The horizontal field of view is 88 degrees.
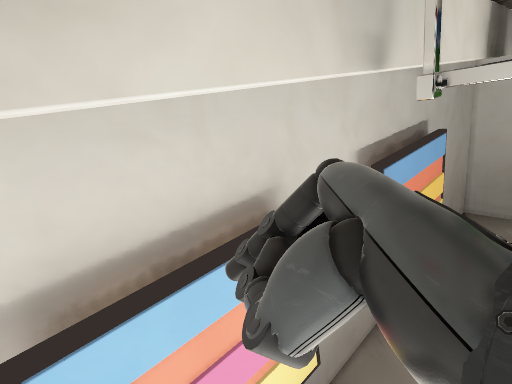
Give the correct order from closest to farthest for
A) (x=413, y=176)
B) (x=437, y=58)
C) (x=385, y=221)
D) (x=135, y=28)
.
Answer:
(x=385, y=221), (x=135, y=28), (x=437, y=58), (x=413, y=176)

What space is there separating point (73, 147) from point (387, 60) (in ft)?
2.90

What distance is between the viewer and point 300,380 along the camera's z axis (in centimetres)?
118.9

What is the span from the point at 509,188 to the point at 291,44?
149.14 inches

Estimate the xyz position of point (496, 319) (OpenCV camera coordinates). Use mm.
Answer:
(40, 21, 45)

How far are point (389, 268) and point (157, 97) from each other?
0.38 meters

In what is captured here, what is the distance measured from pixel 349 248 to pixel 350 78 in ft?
5.04

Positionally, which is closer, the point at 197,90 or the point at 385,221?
the point at 385,221

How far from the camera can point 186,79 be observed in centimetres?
39.0

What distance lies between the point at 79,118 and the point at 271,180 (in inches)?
27.56

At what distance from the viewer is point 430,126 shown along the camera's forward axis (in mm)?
2271

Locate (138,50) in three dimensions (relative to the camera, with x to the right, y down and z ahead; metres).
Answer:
(-0.152, -0.183, 0.344)

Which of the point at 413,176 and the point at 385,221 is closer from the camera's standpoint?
the point at 385,221

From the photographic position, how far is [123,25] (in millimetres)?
329

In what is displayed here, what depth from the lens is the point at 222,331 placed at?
0.87m

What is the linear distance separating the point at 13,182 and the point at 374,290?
2.590 ft

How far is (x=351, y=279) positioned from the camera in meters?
0.08

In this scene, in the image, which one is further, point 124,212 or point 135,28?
point 124,212

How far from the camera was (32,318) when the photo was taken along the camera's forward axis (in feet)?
2.16

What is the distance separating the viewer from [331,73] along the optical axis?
1.999 ft

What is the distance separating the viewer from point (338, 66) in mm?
623

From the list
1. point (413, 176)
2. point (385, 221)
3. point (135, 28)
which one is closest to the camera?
point (385, 221)

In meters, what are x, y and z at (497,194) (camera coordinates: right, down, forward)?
(2.839, 0.029, 3.135)
